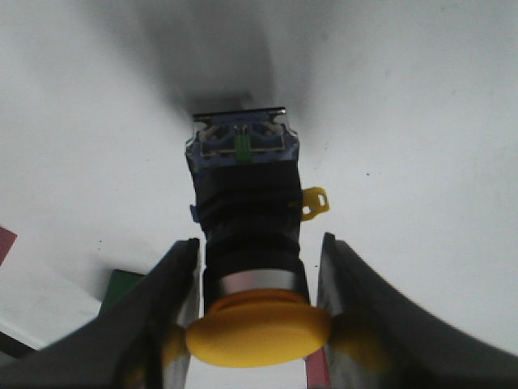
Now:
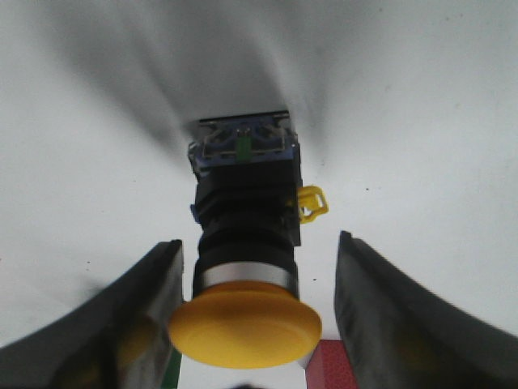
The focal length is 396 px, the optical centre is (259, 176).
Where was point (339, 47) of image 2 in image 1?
[341, 33]
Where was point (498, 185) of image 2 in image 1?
[495, 173]
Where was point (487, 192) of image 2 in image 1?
[484, 180]
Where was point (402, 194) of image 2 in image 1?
[401, 180]
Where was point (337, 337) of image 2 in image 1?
hidden
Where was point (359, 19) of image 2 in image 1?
[360, 6]
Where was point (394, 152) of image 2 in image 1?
[393, 138]
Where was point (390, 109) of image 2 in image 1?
[389, 95]
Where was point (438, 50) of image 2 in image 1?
[434, 38]
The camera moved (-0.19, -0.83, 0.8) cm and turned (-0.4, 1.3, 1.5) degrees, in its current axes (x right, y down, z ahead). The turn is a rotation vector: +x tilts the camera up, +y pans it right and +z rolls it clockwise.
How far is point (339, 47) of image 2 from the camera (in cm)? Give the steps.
In image 1: (341, 33)
Lens distortion: small
Without the rotation = (341, 33) rotated by (0.4, -1.3, -1.5) degrees = (328, 29)
Shift in y = 29 - 47 = -18 px
Pixels from centre = 29 - 176 = -147 px
Depth = (focal length · move down - pixels from centre · move ahead) / shift = (396 · (-0.83) - (-147) · 0.8) / (-18) = (-328.68 - (-117.6)) / (-18) = -211.08 / (-18) = 11.7 cm
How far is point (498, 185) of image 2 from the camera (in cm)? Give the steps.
In image 1: (495, 173)
Lens distortion: small
Without the rotation = (495, 173) rotated by (0.4, -1.3, -1.5) degrees = (483, 164)
Shift in y = 164 - 185 = -21 px
Pixels from centre = 164 - 176 = -12 px
Depth = (focal length · move down - pixels from centre · move ahead) / shift = (396 · (-0.83) - (-12) · 0.8) / (-21) = (-328.68 - (-9.6)) / (-21) = -319.08 / (-21) = 15.2 cm
